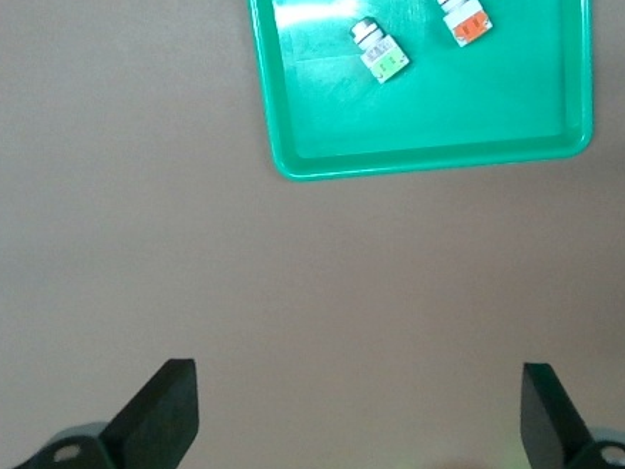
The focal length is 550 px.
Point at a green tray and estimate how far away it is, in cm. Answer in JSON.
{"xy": [508, 96], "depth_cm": 58.8}
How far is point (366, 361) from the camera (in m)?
0.676
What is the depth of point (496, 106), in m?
0.591
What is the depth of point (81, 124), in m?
0.612
